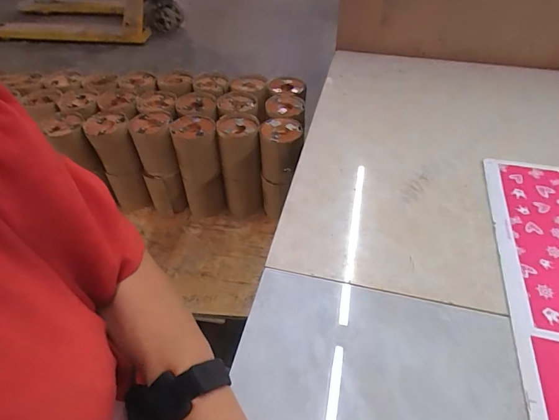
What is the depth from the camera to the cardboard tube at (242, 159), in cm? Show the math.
Edges: (237, 113), (242, 217)
Physical size parallel to the image plane ~ 22.5 cm
Size in the image = sqrt((242 - 237)**2 + (217 - 113)**2) = 104 px
Focal length ~ 370 px
Distance = focal length * physical size / size in the image = 370 * 22.5 / 104 = 80.0 cm
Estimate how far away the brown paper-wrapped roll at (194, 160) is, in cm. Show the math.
Edges: (191, 114), (204, 217)
Physical size parallel to the image plane ~ 21.9 cm
Size in the image = sqrt((204 - 191)**2 + (217 - 114)**2) = 104 px
Distance = focal length * physical size / size in the image = 370 * 21.9 / 104 = 77.9 cm
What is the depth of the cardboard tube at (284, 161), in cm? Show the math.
Edges: (277, 117), (277, 217)
Physical size parallel to the image plane ~ 21.3 cm
Size in the image = 217 - 117 = 100 px
Distance = focal length * physical size / size in the image = 370 * 21.3 / 100 = 78.8 cm
